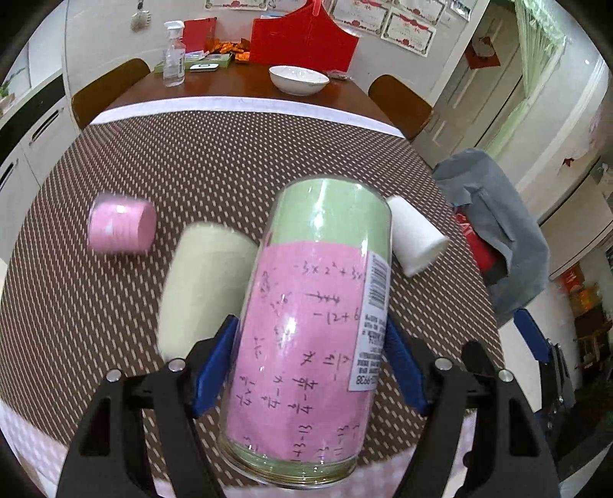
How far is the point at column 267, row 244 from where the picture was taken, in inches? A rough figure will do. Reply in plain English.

The camera sees the point at column 267, row 244 at a depth of 4 in.

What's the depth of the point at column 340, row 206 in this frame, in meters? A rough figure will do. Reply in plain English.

In camera coordinates, the point at column 340, row 206 has a depth of 0.10 m.

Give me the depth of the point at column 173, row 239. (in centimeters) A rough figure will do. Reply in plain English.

The point at column 173, row 239 appears at a camera distance of 24 cm.

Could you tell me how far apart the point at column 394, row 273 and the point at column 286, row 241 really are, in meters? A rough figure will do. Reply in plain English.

The real-world distance between the point at column 394, row 273 and the point at column 286, row 241 is approximately 0.24 m.

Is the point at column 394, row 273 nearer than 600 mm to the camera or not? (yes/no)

Yes

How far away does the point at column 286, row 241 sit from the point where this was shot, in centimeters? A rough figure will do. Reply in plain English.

The point at column 286, row 241 is at a depth of 10 cm.

